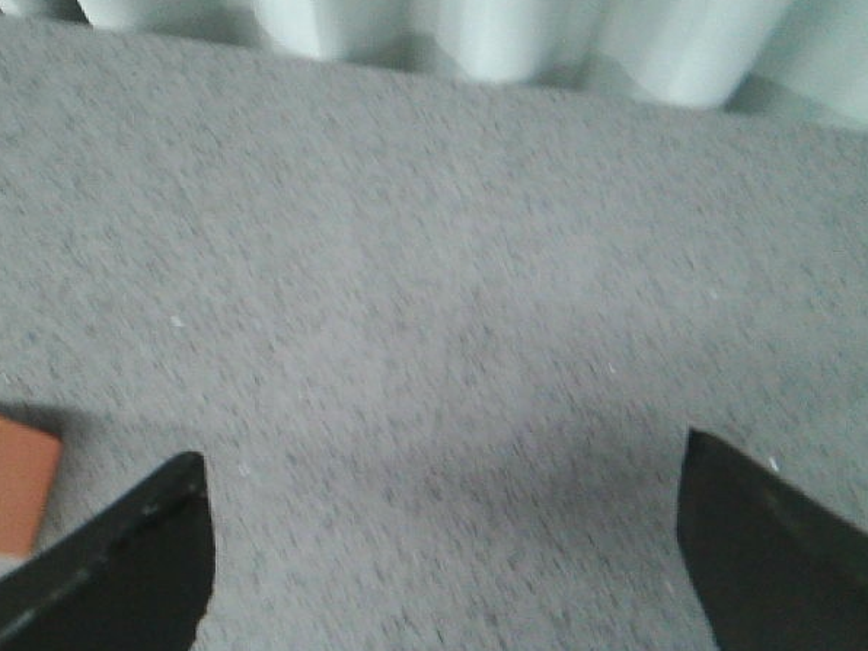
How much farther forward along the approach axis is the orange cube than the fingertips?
Depth-wise, along the approach, the orange cube lies in front of the fingers by 186 mm.
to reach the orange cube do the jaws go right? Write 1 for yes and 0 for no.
0
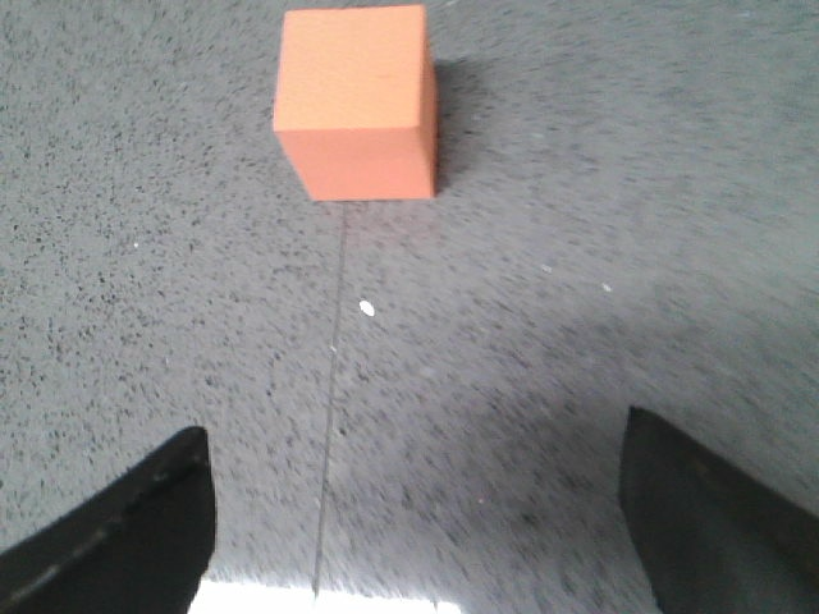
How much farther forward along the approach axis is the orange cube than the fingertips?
Depth-wise, along the approach, the orange cube lies in front of the fingers by 172 mm.
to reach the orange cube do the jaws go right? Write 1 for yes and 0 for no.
0
